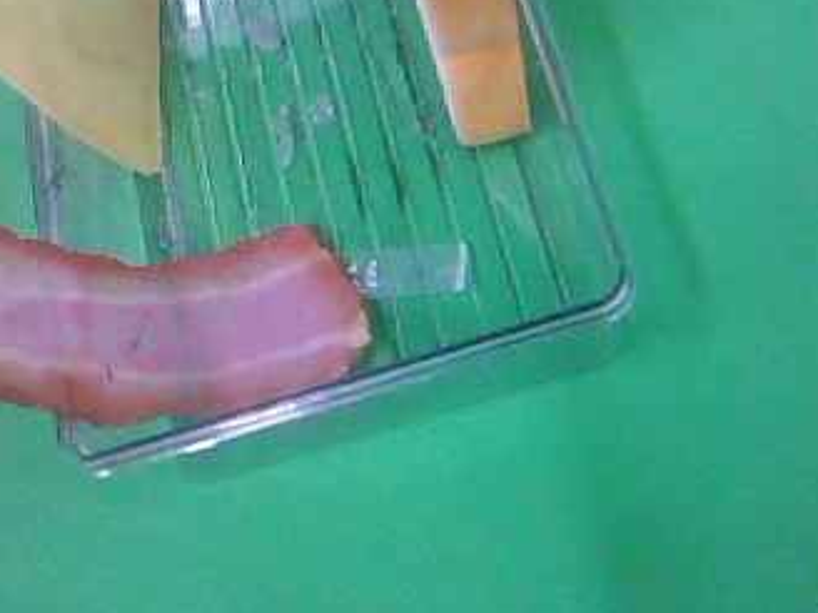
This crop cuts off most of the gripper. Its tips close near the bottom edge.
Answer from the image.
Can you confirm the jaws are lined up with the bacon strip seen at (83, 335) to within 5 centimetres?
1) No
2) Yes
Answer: 1)
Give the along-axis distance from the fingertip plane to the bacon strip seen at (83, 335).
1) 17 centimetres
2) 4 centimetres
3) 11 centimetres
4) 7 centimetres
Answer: 1)
